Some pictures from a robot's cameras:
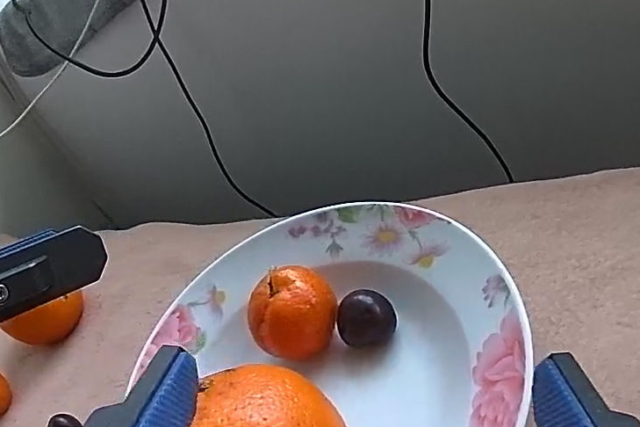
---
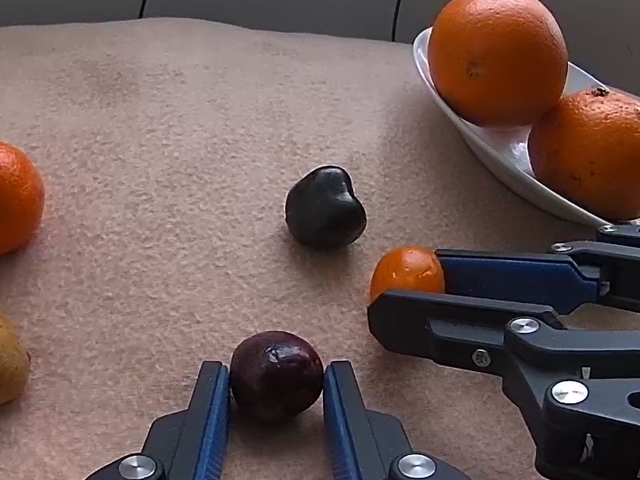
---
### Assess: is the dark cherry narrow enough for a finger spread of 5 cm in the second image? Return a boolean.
true

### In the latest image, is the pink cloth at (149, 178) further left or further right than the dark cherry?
left

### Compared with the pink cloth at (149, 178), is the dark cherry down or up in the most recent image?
down

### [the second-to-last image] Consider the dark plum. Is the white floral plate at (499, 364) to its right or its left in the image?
right

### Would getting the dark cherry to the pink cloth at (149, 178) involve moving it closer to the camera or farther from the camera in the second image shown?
farther

